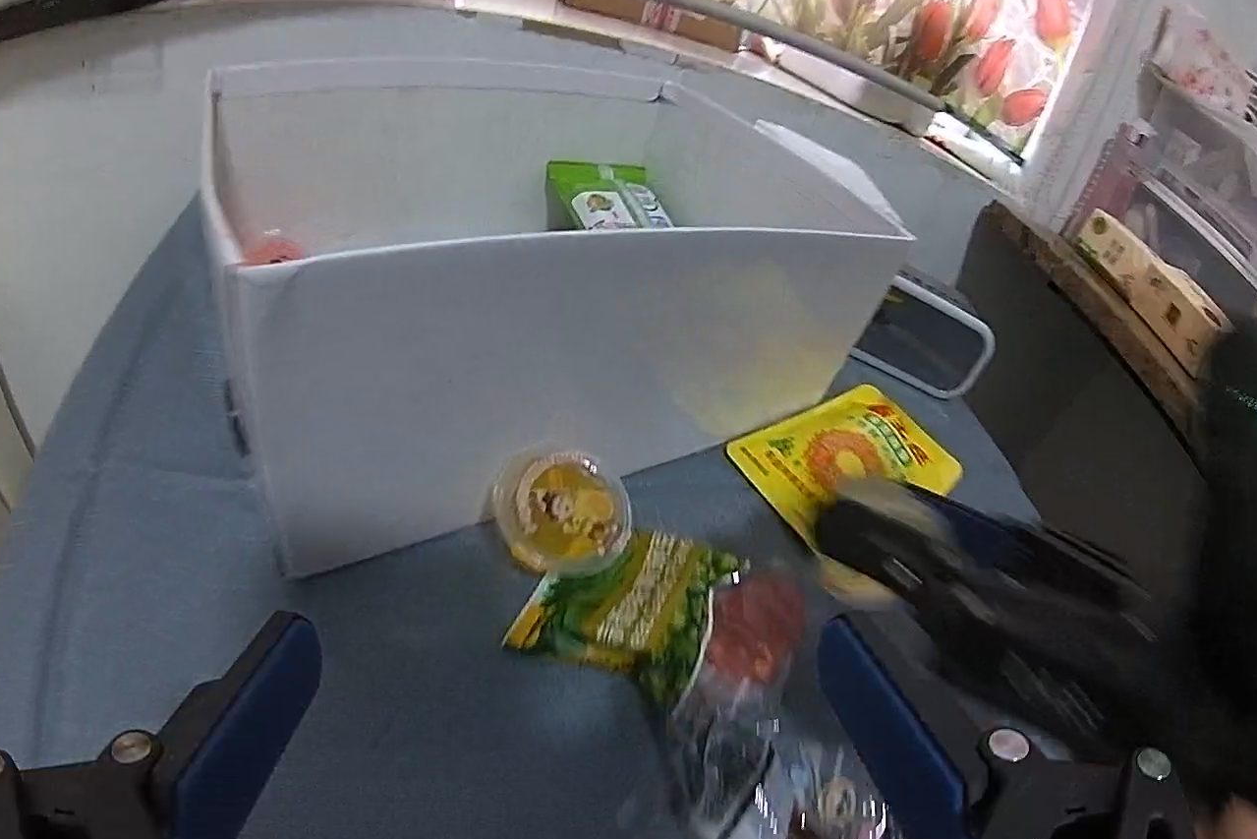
Query: Relative to the yellow cartoon lid at <560, 508>, where is the white corrugated-plastic box at <445, 334> along the camera's left/right, up/down and forward/back axes?
Result: 2.7 centimeters to the left, then 4.8 centimeters up, then 5.3 centimeters back.
Query: Is the yellow cartoon lid at <560, 508> under 6 centimeters wide? (Y/N)
Result: Y.
